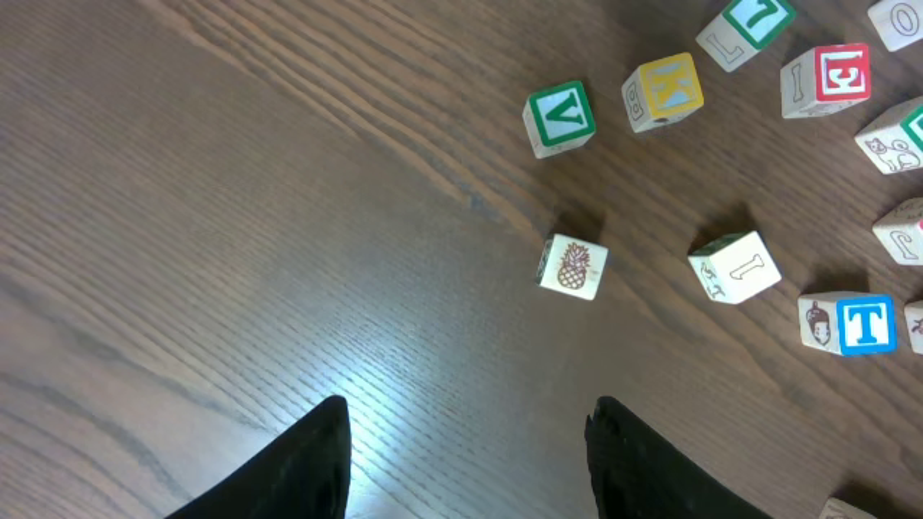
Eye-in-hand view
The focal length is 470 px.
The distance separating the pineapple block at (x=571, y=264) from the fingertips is 17.0 cm.
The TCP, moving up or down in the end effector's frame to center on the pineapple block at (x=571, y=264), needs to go 4.1 cm down.
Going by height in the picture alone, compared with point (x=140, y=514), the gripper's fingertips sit higher.
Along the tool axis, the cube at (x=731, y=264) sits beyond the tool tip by 15.3 cm.
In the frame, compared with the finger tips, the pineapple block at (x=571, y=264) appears higher.
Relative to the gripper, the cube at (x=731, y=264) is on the right.
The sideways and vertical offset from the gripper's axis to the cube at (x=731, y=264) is 14.4 cm right and 4.0 cm down.
